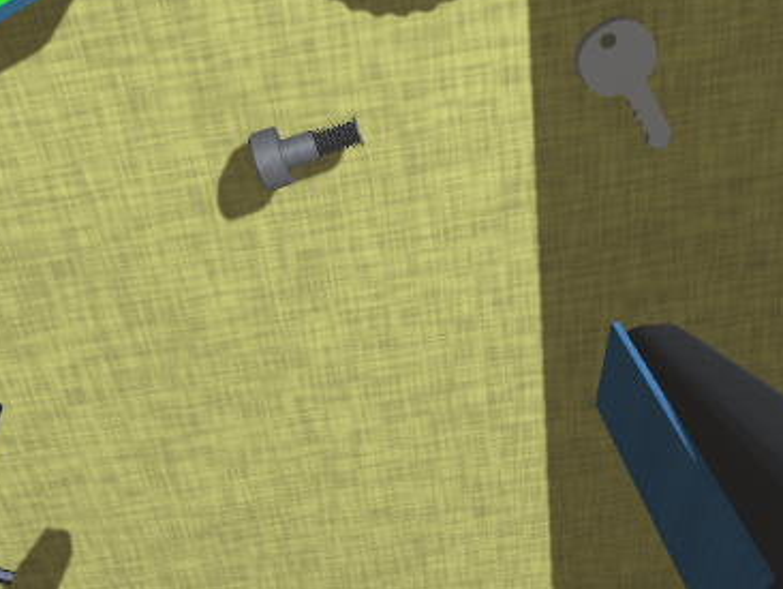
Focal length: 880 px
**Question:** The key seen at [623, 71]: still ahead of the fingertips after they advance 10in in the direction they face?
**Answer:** no

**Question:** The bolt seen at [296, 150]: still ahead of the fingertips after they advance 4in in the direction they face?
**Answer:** yes

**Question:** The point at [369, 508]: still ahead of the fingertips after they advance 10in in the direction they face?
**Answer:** no

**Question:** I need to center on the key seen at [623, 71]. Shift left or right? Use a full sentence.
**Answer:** To bring the tool in line with the key seen at [623, 71], nudge it right.

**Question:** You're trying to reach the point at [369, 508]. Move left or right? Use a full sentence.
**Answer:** Aligning the TCP with the point at [369, 508] requires a shift to the right.

